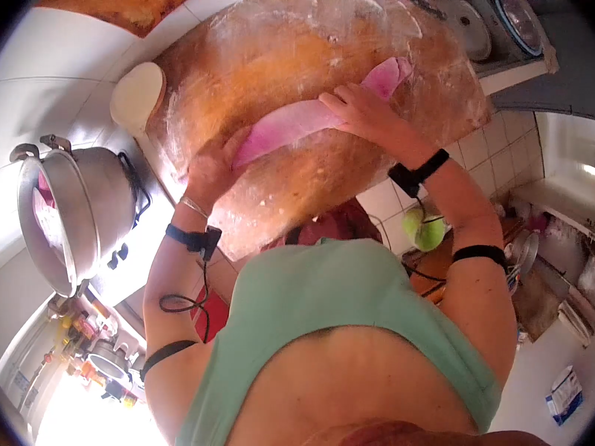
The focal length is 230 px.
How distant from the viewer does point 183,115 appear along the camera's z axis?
45.0cm

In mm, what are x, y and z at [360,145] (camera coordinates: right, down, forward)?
(141, -174, 480)

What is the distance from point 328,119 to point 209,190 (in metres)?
0.26

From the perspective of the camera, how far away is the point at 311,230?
1.702ft

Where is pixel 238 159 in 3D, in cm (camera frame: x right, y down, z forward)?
(-11.5, -12.2, 41.8)

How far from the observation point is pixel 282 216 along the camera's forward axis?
0.54 m

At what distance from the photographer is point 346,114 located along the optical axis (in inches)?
14.74

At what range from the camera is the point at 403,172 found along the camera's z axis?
0.39 meters

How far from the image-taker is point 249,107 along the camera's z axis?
450 millimetres

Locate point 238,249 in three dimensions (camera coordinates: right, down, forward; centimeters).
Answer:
(-15.1, 6.8, 57.1)

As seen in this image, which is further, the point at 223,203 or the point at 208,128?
the point at 223,203

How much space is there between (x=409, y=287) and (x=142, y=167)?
2.249 ft

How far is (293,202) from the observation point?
527 mm

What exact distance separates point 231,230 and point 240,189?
4.18 inches

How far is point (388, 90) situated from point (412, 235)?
4.211 ft

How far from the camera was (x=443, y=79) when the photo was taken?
407 mm

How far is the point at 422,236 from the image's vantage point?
148.7 cm

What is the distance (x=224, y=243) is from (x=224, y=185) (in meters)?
0.20

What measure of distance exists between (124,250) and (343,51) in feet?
2.90
